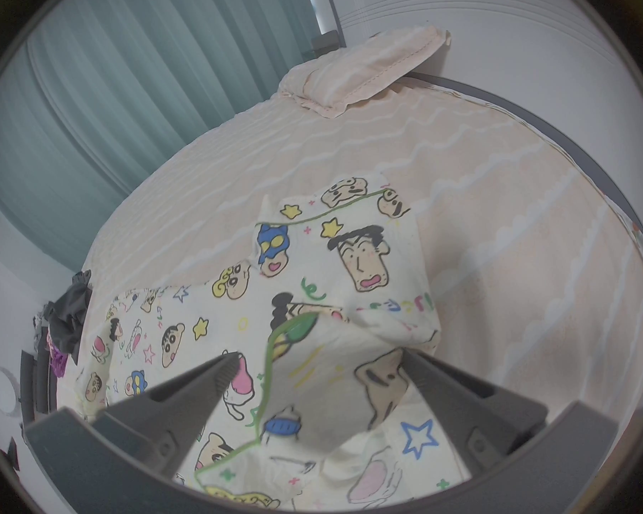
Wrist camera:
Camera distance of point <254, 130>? roughly 44.4 centimeters
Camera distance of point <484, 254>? roughly 12.1 centimeters
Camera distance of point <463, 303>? roughly 11.0 centimeters
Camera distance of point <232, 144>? roughly 43.9 centimeters
